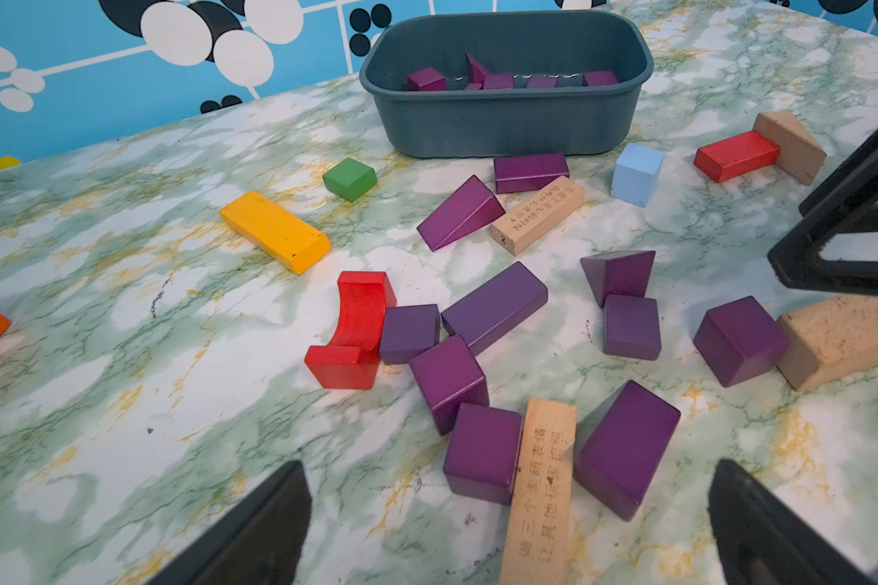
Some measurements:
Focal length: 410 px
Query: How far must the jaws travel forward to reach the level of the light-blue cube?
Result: The gripper's remaining advance to be level with the light-blue cube is 0.23 m.
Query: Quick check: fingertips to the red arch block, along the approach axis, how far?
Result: The remaining forward travel before the fingers are even with the red arch block is 0.14 m.
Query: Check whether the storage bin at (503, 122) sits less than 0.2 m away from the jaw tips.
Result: No.
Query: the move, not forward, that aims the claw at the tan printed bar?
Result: Pointing the fingers straight at the tan printed bar calls for a shift of 0.02 m right and 0.08 m down.
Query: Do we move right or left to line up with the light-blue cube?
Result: To bring the tool in line with the light-blue cube, nudge it right.
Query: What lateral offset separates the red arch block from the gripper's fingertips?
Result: Lining my fingers up with the red arch block takes a sideways move of 0.09 m left.
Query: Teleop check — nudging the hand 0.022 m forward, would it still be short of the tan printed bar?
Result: Yes.
